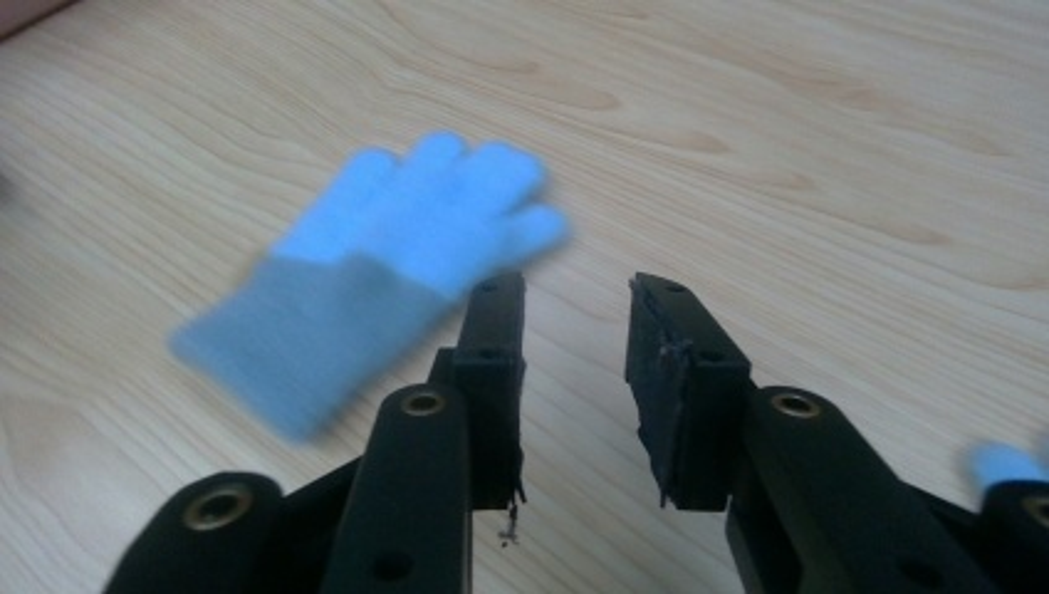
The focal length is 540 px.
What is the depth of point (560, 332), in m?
0.178
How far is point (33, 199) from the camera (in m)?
0.211
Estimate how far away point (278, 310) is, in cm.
16.6
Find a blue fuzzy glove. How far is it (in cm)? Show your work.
Position in the image: (424, 221)
Endpoints: (222, 382), (519, 152)
Size in pixels = √((519 - 222)² + (382 - 152)²) = 376 px
Physical size ≈ 12.8 cm
Depth = focal length · physical size / size in pixels = 540 · 12.8 / 376 = 18.4 cm
